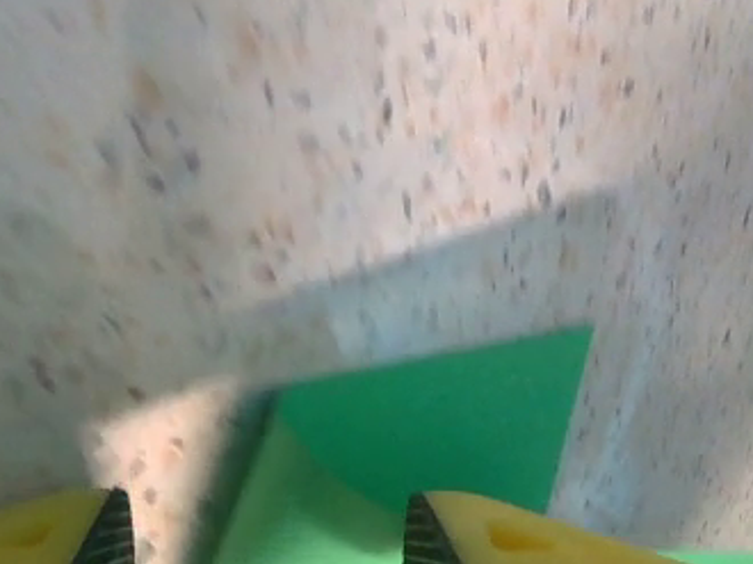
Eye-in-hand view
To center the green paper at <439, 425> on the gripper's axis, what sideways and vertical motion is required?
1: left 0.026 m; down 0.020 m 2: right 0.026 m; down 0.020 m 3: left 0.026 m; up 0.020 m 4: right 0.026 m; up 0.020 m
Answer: 2
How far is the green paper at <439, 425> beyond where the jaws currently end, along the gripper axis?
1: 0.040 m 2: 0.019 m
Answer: 1
